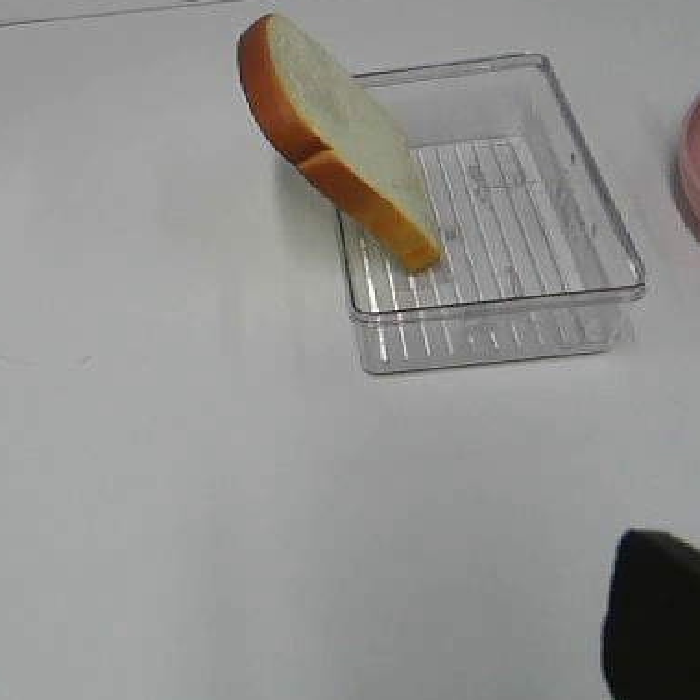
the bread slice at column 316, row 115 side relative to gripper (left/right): Right.
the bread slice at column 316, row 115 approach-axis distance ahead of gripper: 34.3cm.
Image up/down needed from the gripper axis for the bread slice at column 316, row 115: Up.
